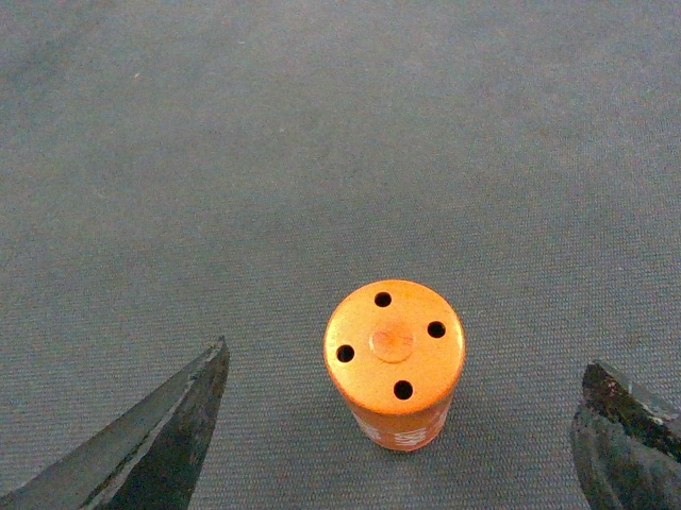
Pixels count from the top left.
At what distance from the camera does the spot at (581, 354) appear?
About 20.6 centimeters.

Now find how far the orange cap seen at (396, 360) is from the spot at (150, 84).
About 38.9 centimeters.

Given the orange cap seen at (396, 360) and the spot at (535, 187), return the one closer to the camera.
The orange cap seen at (396, 360).

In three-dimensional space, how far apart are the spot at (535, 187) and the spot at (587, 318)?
About 9.2 centimeters.

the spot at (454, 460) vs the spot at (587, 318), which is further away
The spot at (587, 318).

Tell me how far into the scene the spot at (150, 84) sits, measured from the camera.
About 39.8 centimeters.

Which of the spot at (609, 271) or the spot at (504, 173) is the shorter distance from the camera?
The spot at (609, 271).

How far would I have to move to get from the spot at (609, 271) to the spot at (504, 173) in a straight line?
About 8.8 centimeters.

